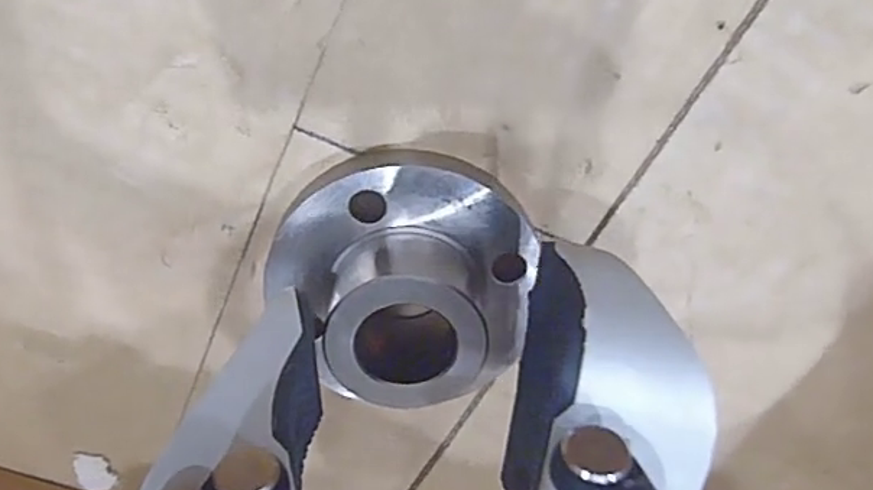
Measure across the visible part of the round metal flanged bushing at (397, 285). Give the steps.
Real size ≈ 4.6 cm
Endpoints: (372, 402), (427, 152)
Apparent size = √((427 - 372)² + (402 - 152)²) = 256 px
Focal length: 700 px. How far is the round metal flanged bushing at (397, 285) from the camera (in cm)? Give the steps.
Depth = focal length × real size / apparent size = 700 × 4.6 / 256 = 12.6 cm
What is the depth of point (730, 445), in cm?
16.7
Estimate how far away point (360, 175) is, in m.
0.122
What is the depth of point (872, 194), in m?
0.129
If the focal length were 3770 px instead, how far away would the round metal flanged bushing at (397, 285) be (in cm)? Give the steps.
Depth = focal length × real size / apparent size = 3770 × 4.6 / 256 = 67.7 cm
